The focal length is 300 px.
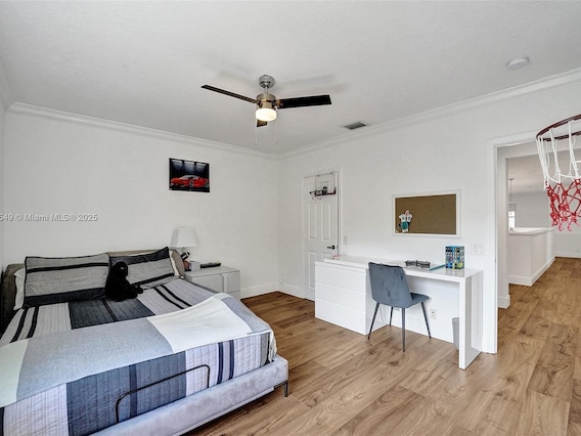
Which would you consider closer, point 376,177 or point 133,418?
point 133,418

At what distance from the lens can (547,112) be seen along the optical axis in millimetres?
2613

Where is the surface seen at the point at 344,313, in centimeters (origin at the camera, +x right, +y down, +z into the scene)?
(65, 116, 362)

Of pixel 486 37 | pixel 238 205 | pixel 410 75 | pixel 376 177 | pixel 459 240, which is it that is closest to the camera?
pixel 486 37

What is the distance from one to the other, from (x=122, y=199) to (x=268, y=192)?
232 cm

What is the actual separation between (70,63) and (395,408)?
3530 millimetres

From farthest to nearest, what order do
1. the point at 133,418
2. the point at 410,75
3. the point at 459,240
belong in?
the point at 459,240 → the point at 410,75 → the point at 133,418

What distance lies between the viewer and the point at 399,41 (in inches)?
79.7

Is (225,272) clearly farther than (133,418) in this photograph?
Yes

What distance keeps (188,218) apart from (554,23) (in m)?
4.20

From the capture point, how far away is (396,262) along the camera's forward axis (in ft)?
11.7

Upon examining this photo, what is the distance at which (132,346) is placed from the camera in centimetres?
181

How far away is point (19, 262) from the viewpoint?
3134 mm

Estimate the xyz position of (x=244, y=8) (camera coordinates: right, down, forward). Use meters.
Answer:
(-0.26, -1.19, 1.70)

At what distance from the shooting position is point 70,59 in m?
2.25

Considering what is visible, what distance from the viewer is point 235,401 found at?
1968mm

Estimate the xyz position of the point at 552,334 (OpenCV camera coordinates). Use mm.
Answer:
(2955, 1307, 3321)

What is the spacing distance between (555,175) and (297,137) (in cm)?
304

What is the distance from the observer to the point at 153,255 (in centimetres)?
362

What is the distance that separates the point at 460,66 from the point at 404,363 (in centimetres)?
261

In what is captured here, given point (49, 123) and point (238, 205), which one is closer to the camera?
point (49, 123)

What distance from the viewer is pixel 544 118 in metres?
2.62

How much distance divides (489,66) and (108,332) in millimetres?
3439
